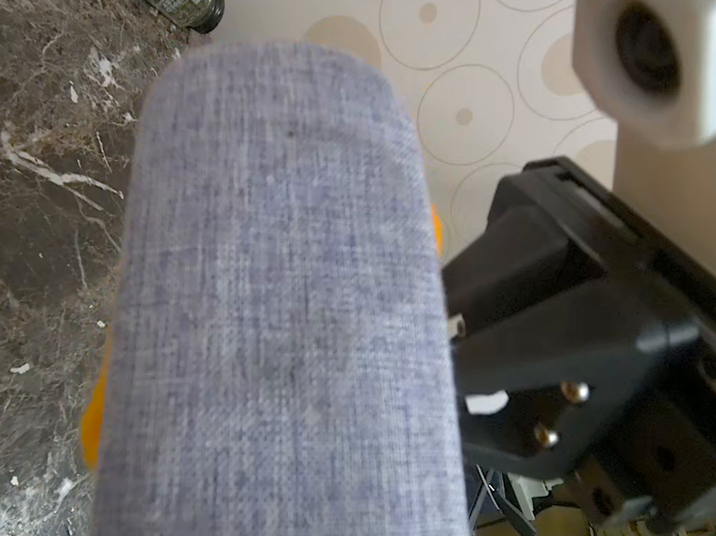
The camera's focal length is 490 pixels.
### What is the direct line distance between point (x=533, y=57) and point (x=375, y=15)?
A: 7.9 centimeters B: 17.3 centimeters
B

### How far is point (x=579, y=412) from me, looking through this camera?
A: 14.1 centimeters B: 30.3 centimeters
A

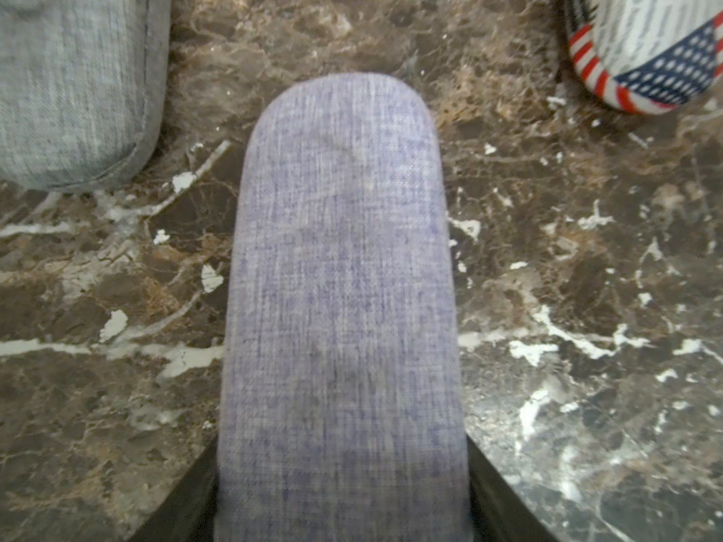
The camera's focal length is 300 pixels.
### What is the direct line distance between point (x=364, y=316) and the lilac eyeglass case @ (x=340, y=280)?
1.0 centimeters

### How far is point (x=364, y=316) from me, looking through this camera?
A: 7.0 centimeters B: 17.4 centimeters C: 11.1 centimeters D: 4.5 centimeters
A

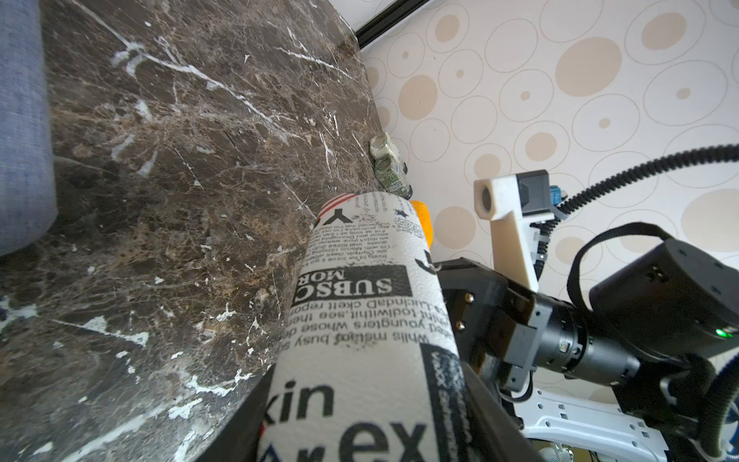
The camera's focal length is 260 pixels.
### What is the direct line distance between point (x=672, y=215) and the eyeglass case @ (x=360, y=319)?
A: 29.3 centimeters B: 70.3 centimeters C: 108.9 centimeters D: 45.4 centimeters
B

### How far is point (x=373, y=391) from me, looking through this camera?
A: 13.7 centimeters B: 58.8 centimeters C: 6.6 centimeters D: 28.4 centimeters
C

